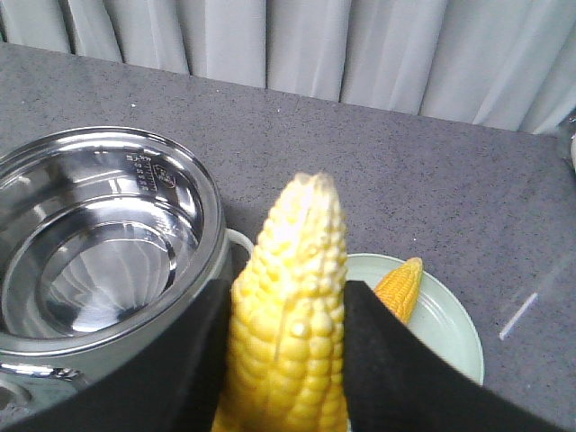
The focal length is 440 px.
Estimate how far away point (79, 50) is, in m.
0.781
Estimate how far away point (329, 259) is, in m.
0.108
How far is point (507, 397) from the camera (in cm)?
44.1
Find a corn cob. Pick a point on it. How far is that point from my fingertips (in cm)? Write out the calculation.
Where the fingertips would meet: pixel (287, 312), depth ≈ 12.0 cm
Corn cob: pixel (283, 382), depth ≈ 9.8 cm
Forward = object depth − fingertip depth = 9.8 − 12.0 = -2.2 cm
Right of the fingertips ≈ -0.1 cm
Down from the fingertips ≈ 1.0 cm
Total distance = √(forward² + right² + down²) = √((-2.2)² + (-0.1)² + 1.0²) = 2.4 cm
